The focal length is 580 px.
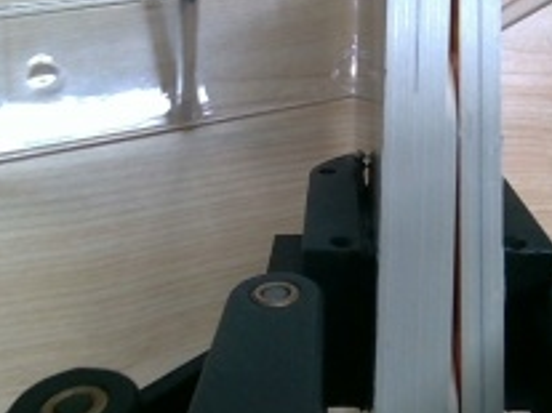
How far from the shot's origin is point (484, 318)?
0.07 meters

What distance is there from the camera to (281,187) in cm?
20.5

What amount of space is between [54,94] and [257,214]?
7.6 cm

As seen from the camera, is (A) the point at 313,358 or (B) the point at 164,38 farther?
(B) the point at 164,38

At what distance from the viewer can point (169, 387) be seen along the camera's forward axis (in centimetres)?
7.3

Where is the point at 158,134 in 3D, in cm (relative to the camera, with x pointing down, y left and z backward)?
(-2.4, 3.9, -20.0)

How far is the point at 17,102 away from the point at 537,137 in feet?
0.61

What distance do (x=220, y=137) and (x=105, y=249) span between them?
53 millimetres

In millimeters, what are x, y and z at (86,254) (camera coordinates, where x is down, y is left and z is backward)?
(16, 61, -196)

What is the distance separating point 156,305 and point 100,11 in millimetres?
99

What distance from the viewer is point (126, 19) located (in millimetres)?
198

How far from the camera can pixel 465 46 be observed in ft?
0.25

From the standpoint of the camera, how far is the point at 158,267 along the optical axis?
199 mm

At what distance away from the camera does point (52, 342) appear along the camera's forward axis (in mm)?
195

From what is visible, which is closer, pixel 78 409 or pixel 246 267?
pixel 78 409

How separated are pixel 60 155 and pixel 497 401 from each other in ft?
0.53

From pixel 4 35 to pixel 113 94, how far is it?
3.7cm

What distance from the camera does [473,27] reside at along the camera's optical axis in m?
0.08

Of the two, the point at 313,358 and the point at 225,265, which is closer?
the point at 313,358

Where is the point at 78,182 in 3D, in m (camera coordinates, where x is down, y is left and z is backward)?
(-0.008, 0.063, -0.196)

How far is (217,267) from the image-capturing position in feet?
0.66
